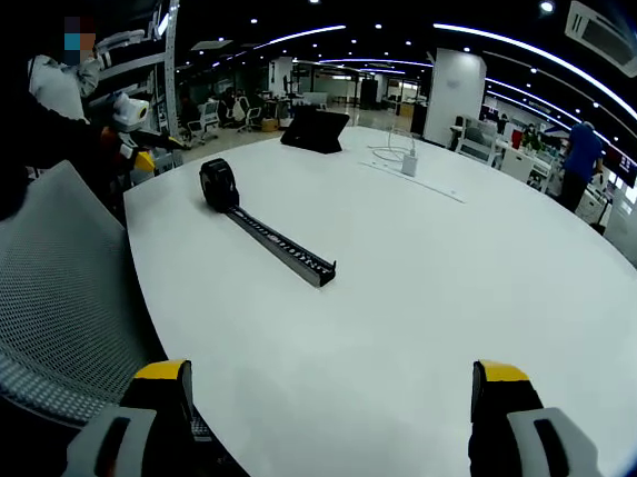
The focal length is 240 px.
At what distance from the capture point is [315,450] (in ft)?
0.404

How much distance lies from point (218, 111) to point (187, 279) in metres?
5.557

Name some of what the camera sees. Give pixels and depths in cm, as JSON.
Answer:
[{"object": "blade", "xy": [284, 245], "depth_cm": 30.8}]

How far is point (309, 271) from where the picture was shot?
0.268 metres

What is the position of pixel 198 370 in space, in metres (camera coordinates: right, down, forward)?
(-0.112, 0.119, 0.172)

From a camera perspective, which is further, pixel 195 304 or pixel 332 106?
pixel 332 106

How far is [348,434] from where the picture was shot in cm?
13.5

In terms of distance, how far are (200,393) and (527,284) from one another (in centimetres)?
45.9

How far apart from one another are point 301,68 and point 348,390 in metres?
6.871

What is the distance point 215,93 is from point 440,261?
638.0 centimetres

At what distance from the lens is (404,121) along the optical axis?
198.56 inches

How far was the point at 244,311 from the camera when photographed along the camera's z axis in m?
0.232

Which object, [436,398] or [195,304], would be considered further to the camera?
[195,304]

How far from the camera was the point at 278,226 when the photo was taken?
36.5 centimetres

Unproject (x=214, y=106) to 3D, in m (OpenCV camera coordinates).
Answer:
(-2.153, -2.759, 3.982)

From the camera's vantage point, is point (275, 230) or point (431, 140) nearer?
point (275, 230)

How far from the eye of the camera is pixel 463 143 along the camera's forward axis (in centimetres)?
241.2

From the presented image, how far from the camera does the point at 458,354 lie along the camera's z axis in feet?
0.617
